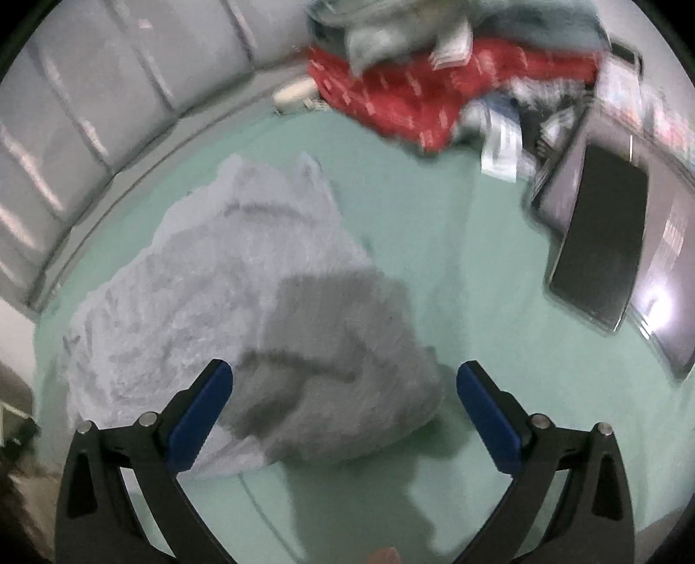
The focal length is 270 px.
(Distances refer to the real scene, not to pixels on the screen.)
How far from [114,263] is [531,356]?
533mm

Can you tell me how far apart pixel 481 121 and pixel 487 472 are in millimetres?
272

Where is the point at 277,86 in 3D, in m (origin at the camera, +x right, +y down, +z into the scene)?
(-0.120, -0.377, 0.392)

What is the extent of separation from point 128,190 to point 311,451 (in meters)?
0.563

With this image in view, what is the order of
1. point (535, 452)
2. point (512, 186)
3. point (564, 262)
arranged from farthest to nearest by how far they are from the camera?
point (512, 186) → point (564, 262) → point (535, 452)

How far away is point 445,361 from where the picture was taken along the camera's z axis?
153 millimetres

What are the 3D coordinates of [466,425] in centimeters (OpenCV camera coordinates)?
(7.2, 8.0, 12.8)

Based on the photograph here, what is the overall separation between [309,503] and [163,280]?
232mm

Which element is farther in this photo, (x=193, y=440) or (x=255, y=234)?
(x=255, y=234)

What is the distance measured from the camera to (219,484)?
137 millimetres

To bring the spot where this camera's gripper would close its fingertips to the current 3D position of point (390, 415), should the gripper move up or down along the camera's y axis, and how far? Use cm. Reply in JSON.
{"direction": "down", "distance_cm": 3.3}

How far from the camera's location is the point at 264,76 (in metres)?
0.364

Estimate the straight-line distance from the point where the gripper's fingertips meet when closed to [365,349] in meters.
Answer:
0.030

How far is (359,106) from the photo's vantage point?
0.972 ft

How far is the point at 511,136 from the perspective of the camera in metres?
0.183

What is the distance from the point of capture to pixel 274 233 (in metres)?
0.215

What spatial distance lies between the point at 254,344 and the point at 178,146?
449 mm

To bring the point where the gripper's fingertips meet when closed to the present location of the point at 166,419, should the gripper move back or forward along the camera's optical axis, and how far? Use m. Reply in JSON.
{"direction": "back", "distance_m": 0.064}

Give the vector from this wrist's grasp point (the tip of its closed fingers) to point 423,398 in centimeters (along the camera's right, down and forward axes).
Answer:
(4.3, 2.4, 0.3)

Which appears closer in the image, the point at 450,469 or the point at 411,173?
the point at 450,469

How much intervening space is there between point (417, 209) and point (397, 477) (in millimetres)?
203

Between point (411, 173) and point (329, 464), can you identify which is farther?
point (411, 173)

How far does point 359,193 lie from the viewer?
24.8cm

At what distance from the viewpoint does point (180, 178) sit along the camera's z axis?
388mm

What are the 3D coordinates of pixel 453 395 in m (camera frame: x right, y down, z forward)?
(0.066, 0.064, 0.140)

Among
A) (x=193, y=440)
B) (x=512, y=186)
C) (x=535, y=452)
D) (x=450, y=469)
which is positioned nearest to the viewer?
(x=535, y=452)

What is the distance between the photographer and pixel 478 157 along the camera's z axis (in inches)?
9.31
